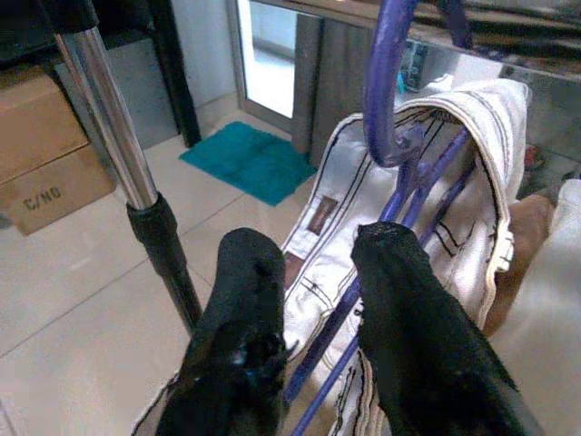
How far back from the lens is the surface at (333,153)?
~243mm
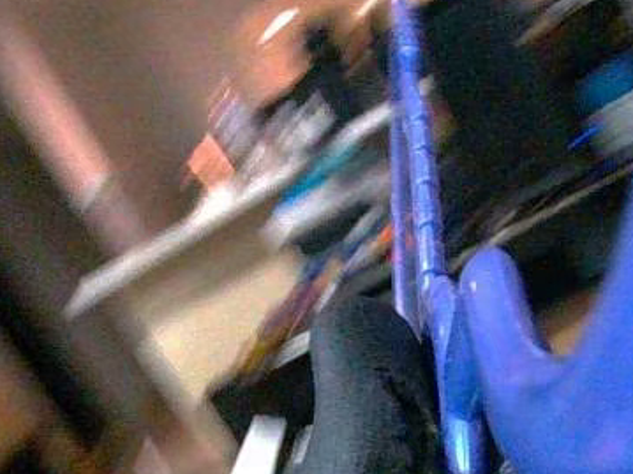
How far back from the lens is the surface at (558,436)?
~59mm
